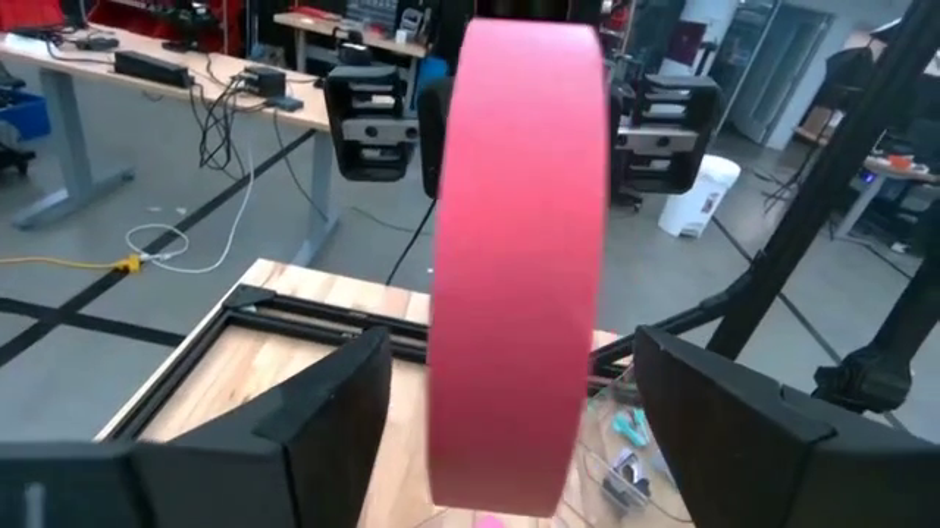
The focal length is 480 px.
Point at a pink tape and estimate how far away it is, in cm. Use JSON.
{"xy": [523, 182], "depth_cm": 6.9}
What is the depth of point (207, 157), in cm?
202.9
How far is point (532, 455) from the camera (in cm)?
7.5
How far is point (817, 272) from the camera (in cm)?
379.6
